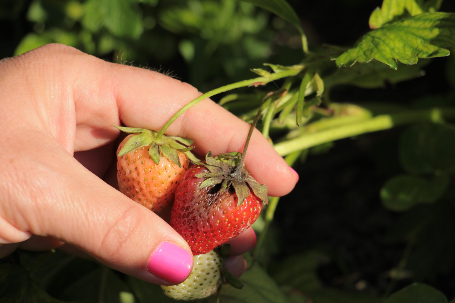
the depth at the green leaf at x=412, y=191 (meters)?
about 0.263 meters
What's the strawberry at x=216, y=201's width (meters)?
about 0.027 meters
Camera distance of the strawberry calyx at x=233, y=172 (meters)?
about 0.187 meters
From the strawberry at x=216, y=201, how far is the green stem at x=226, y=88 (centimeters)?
about 3.7 centimeters
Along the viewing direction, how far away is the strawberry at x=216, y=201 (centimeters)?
about 18.4 centimeters
